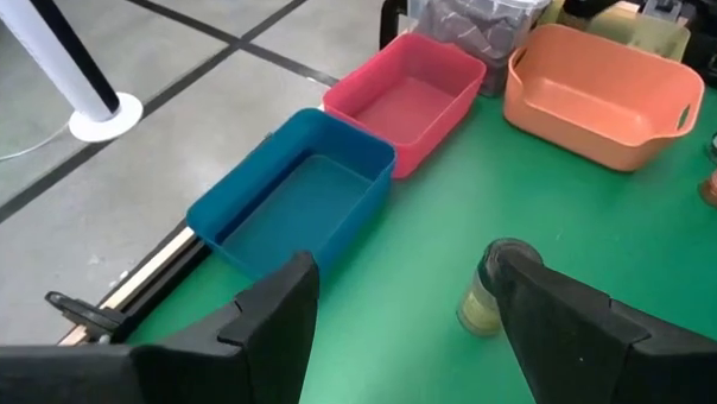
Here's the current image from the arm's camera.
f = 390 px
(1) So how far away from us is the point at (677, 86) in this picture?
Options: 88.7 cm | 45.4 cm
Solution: 45.4 cm
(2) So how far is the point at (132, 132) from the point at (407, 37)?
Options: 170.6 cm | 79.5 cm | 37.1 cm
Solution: 170.6 cm
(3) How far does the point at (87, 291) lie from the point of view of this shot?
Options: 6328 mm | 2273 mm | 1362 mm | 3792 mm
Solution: 1362 mm
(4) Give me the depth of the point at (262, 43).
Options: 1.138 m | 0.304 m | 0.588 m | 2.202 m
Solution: 2.202 m
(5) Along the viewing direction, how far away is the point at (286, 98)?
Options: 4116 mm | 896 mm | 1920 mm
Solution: 1920 mm
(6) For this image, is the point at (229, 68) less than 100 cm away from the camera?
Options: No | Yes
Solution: No
